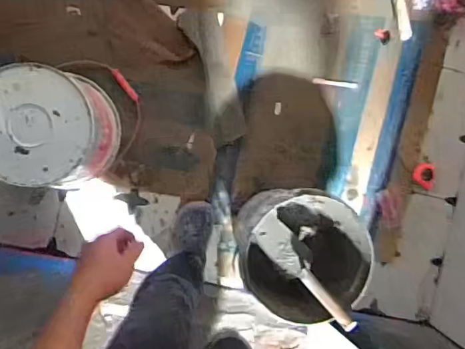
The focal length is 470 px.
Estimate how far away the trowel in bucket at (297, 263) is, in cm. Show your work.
Edges: (253, 229), (357, 326)
Actual span ≈ 35.3 cm
Apparent span = √((357 - 253)² + (326 - 229)²) = 142 px
Distance from the camera = focal length · actual span / apparent span = 470 · 35.3 / 142 = 116.8 cm
